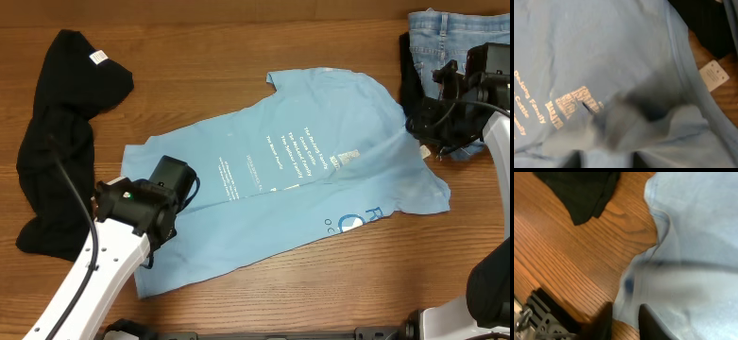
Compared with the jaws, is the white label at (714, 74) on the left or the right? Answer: That's right.
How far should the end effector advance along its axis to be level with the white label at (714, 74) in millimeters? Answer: Roughly 131 millimetres ahead of the tips.
